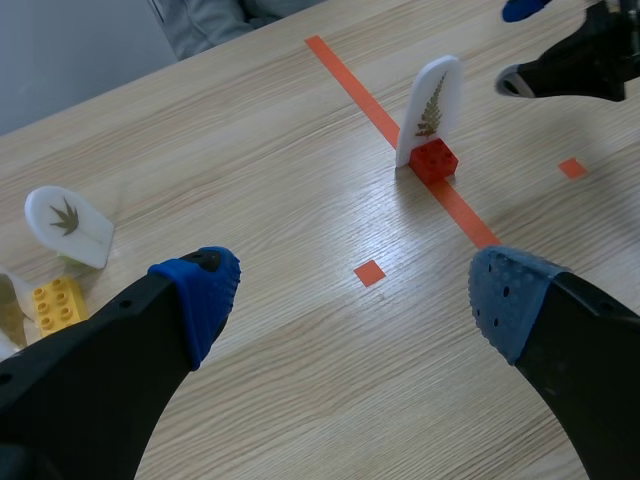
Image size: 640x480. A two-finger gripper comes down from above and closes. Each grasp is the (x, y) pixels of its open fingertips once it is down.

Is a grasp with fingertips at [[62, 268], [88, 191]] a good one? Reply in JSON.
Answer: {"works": false, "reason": "slips"}

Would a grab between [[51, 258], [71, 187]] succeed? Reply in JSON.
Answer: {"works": true}

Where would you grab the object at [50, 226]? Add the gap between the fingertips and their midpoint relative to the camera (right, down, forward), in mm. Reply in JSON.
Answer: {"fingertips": [[47, 259], [74, 185]], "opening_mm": 71, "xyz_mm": [-210, -22, 312]}

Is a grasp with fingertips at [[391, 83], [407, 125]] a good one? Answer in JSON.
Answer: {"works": false, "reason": "slips"}

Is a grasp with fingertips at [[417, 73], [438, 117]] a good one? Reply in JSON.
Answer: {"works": true}

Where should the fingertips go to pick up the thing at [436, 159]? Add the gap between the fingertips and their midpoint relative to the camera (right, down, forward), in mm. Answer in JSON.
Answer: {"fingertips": [[390, 101], [477, 82]], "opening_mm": 74, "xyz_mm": [93, -130, 325]}

